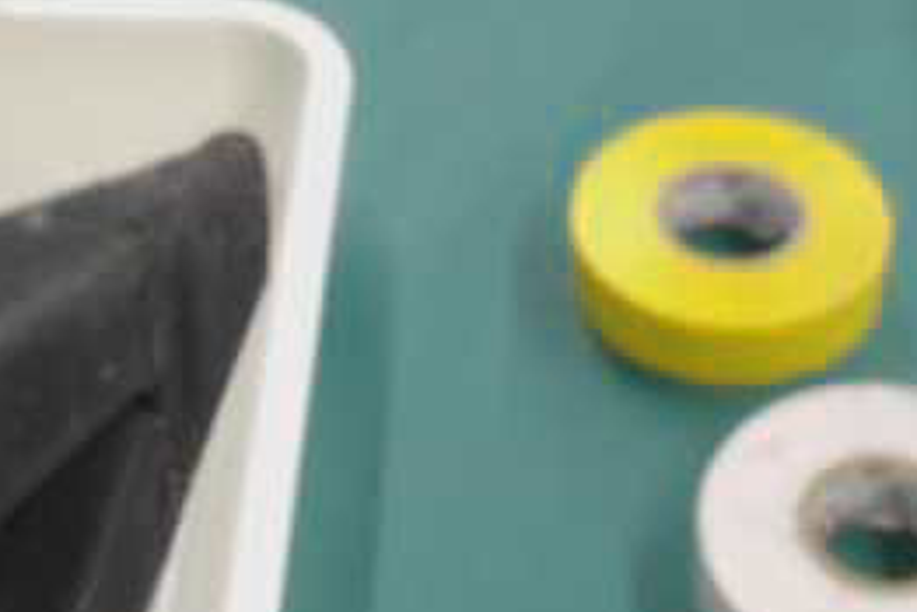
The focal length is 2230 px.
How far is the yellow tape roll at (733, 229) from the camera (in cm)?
51.0
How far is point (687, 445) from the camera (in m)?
0.488
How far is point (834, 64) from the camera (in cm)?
59.4
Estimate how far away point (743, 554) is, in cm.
44.2
